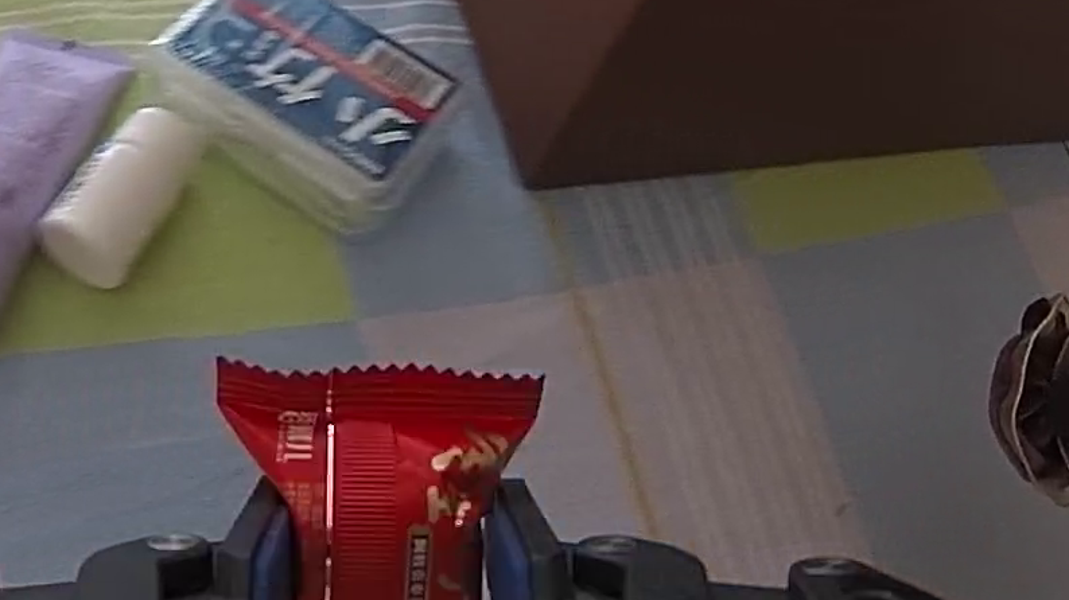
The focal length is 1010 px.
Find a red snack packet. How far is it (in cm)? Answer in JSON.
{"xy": [370, 475], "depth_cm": 14.2}
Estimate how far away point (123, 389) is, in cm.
26.2
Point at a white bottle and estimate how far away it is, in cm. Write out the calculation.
Location: (121, 201)
Opposite edges: (68, 275), (176, 114)
Span in the image = sqrt((176 - 68)**2 + (275 - 114)**2) = 194 px
True span ~ 5.4 cm
Depth = focal length * true span / span in the image = 1010 * 5.4 / 194 = 28.1 cm
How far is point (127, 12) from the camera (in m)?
0.322
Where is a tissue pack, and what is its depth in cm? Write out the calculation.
Location: (317, 98)
Opposite edges: (181, 15), (421, 174)
Span in the image = sqrt((421 - 181)**2 + (174 - 15)**2) = 288 px
True span ~ 8.7 cm
Depth = focal length * true span / span in the image = 1010 * 8.7 / 288 = 30.5 cm
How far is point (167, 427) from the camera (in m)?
0.261
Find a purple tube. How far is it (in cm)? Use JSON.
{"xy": [2, 194], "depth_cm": 25.4}
